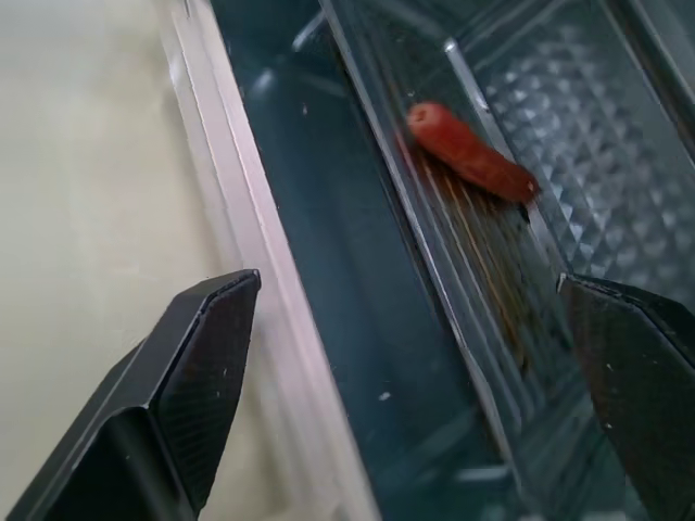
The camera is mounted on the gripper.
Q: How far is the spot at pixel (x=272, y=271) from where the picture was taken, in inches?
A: About 4.6in.
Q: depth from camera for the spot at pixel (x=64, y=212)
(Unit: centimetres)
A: 14.3cm, roughly.
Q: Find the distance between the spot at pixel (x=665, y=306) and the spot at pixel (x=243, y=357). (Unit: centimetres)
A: About 7.8cm, straight-line.
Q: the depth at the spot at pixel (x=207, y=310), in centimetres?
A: Close to 7.4cm.
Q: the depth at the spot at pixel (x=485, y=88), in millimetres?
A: It's roughly 295mm from the lens.
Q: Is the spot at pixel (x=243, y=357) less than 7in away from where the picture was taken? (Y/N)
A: Y
